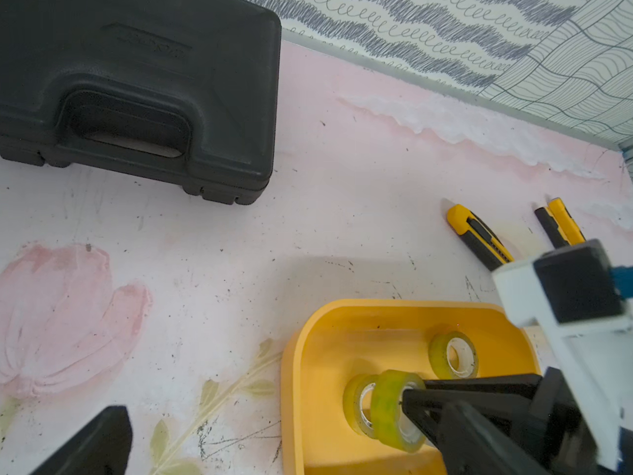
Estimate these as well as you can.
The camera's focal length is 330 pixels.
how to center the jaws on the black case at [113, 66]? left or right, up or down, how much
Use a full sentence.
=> To center the black case on the tool axis, the gripper moves 13.3 cm left and 8.2 cm up.
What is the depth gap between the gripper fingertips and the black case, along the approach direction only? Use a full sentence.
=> Depth-wise, along the approach, the black case lies in front of the fingers by 22.1 cm.
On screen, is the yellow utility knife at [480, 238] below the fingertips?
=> No.
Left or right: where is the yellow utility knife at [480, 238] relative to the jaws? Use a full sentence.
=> To reach the yellow utility knife at [480, 238], the hand has to go right.
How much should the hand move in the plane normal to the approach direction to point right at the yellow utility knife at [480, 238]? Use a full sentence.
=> The sideways and vertical offset from the gripper's axis to the yellow utility knife at [480, 238] is 23.5 cm right and 9.5 cm down.
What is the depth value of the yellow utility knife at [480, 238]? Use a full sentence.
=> The image puts the yellow utility knife at [480, 238] at a depth of 40.0 cm.
